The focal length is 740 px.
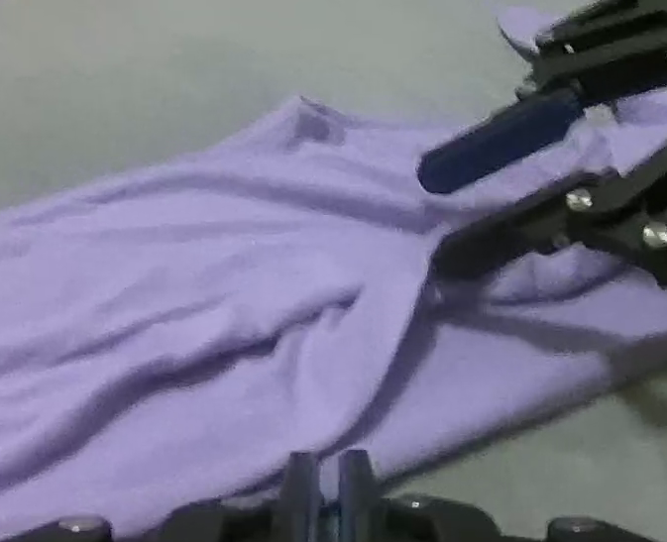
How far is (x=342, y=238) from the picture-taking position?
0.846 feet

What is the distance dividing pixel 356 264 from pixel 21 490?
131mm

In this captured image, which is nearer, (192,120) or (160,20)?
(192,120)

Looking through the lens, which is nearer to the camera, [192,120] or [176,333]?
[176,333]

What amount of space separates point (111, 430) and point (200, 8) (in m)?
0.359

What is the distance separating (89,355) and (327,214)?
109 mm

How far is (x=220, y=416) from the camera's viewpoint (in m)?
0.186

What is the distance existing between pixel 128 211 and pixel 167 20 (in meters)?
0.231

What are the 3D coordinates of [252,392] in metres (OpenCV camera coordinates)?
(-0.022, 0.032, 0.194)

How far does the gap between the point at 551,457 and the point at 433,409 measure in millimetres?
36

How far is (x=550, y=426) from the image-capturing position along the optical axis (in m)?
0.202

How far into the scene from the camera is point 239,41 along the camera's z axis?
0.416 meters

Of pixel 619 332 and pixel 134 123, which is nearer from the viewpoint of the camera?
pixel 619 332

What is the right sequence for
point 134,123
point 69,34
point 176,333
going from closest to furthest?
point 176,333
point 134,123
point 69,34

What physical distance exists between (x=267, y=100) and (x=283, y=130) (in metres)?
0.053

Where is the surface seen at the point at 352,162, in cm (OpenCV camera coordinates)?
(0.8, -4.4, 30.0)

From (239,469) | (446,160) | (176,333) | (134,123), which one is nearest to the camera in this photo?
(239,469)

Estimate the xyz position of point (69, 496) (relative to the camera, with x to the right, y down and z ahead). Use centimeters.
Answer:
(-6.0, 5.1, 15.6)

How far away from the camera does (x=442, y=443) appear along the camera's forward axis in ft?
0.618

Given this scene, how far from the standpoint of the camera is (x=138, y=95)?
1.116ft

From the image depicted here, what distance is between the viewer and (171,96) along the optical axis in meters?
0.343

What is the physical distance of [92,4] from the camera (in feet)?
1.488

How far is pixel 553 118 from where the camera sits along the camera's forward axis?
23.6cm
